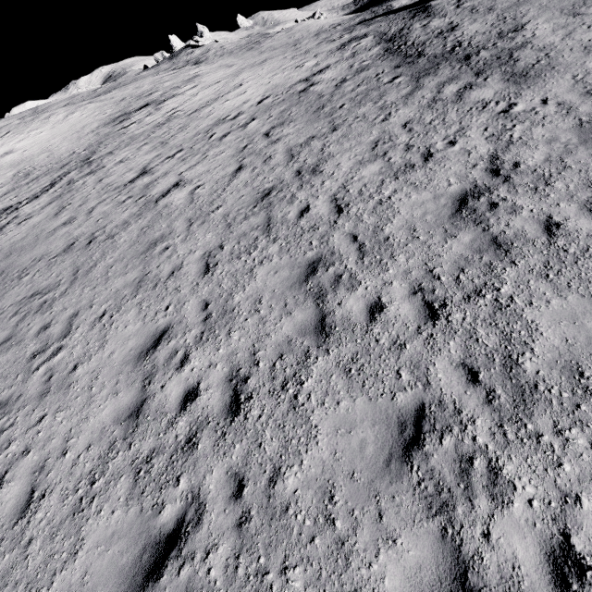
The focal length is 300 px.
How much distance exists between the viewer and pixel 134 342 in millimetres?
7230

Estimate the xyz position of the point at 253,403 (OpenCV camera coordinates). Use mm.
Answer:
(-778, 1992, 5473)

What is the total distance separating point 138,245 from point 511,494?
11.1 meters

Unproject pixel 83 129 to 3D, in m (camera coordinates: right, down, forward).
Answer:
(-15.23, -11.91, 21.23)

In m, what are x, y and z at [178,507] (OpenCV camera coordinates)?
(-1.86, 3.34, 4.68)

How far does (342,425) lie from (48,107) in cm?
5220

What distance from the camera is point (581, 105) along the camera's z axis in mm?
8555

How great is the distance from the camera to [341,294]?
654 cm

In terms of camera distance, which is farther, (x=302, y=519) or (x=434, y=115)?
(x=434, y=115)

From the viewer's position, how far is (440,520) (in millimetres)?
3771

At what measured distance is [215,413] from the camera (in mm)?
5543

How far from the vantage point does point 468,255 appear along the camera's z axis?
20.7ft

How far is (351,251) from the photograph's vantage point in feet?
24.0

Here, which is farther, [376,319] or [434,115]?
[434,115]

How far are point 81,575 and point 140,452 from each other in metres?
1.68

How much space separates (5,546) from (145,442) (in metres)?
2.60

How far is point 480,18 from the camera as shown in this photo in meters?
15.7

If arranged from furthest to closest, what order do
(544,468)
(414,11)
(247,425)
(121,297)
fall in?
(414,11)
(121,297)
(247,425)
(544,468)

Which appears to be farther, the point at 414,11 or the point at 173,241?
the point at 414,11

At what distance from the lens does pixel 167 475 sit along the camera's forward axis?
5.04 meters

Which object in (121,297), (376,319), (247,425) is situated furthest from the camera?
(121,297)

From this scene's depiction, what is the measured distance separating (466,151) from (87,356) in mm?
11739

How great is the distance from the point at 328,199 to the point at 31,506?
9517mm
